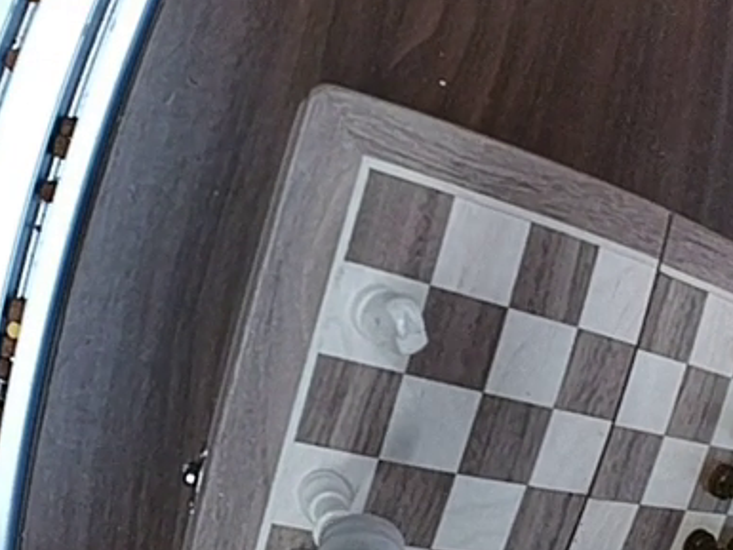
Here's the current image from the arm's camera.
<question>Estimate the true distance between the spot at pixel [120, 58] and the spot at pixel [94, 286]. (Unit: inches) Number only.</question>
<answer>3.2</answer>
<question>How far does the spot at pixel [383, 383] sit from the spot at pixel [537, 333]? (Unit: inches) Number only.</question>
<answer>2.3</answer>
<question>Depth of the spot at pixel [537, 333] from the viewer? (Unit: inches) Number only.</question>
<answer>8.7</answer>
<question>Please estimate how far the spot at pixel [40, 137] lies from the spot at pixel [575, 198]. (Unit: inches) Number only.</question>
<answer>7.4</answer>
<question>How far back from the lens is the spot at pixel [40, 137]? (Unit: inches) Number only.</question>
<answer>7.9</answer>
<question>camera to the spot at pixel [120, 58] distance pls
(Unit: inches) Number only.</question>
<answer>8.1</answer>
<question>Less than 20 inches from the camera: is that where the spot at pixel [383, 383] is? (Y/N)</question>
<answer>Y</answer>
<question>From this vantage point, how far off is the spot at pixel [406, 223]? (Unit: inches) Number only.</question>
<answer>8.2</answer>
